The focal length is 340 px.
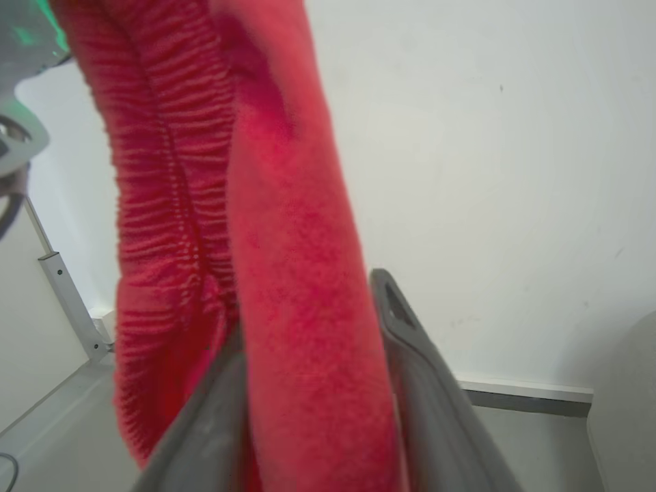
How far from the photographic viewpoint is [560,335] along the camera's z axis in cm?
54.9

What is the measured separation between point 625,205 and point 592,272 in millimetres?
109

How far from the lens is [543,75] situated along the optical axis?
41.9 centimetres

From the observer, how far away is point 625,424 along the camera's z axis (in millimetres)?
373

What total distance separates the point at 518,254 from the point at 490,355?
0.210 m

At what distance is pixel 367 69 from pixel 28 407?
1001mm

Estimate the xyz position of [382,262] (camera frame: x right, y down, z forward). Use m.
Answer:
(0.098, 0.030, 0.605)

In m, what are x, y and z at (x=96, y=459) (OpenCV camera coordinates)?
(-0.473, 0.437, 0.686)

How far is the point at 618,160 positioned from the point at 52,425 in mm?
1234

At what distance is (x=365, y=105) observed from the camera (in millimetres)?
509

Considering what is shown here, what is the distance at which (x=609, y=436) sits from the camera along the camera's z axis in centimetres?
40.5

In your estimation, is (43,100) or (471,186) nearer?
(471,186)

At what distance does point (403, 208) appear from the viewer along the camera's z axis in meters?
0.553

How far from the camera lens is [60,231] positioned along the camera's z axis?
0.823m

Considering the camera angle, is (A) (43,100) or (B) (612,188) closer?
(B) (612,188)

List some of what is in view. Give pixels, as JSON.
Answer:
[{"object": "clothing", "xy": [300, 286]}]

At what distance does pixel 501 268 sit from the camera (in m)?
0.538

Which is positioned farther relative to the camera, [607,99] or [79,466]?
[79,466]
